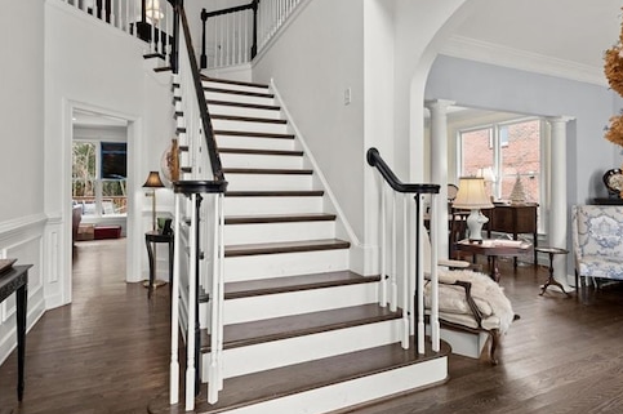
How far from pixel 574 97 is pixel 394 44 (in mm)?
3496

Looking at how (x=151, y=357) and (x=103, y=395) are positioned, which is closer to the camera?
(x=103, y=395)

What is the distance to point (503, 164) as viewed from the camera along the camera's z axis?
7.60 meters

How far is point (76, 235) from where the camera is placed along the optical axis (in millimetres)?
8636

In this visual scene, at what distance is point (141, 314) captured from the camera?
149 inches

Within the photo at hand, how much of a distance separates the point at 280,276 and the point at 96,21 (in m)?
3.56

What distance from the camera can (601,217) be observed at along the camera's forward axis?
4.71 m

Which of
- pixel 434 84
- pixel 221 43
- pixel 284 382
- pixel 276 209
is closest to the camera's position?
pixel 284 382

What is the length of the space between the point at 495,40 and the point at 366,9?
2.10m

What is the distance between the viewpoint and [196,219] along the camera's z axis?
178 cm

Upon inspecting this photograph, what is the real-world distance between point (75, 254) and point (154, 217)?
3.21 meters

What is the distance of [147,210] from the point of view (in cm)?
524

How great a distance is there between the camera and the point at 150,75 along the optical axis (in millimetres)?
4963

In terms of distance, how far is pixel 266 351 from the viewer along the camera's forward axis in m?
2.26

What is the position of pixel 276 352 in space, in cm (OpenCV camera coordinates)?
(-20, 82, 228)

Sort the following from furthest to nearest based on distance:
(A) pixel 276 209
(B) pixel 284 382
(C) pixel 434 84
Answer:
(C) pixel 434 84
(A) pixel 276 209
(B) pixel 284 382

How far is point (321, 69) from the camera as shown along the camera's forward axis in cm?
356

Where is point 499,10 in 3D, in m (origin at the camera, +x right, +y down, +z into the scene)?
(1.68, -1.76, 3.47)

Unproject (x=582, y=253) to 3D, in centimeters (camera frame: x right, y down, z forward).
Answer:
(324, 55, 478)

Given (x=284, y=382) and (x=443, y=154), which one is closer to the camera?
(x=284, y=382)

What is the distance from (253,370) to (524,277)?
455cm

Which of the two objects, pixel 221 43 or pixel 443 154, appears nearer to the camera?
pixel 443 154

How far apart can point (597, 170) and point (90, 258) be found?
7.85 metres
